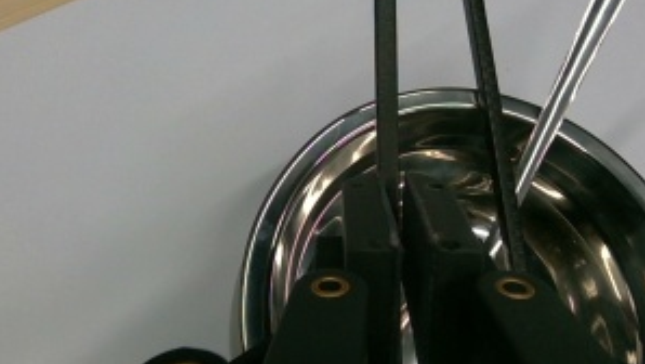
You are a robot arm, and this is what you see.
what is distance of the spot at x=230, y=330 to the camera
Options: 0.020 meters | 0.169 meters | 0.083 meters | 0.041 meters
0.169 meters
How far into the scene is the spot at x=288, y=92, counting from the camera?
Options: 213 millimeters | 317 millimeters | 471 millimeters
213 millimeters
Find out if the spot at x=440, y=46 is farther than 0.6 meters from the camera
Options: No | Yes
No
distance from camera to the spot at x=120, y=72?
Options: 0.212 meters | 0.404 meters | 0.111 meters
0.212 meters
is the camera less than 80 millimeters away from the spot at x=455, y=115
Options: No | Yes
No
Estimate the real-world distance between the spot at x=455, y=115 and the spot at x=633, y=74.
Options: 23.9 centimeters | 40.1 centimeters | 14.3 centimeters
14.3 centimeters
